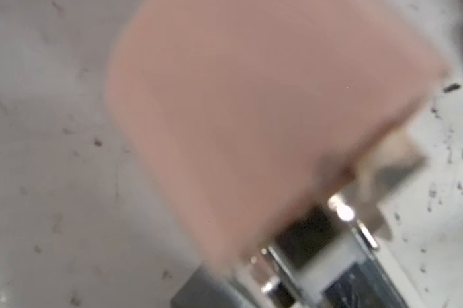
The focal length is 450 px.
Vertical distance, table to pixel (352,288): 0.017 meters
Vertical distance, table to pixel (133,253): 0.000 meters
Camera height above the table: 0.091 meters
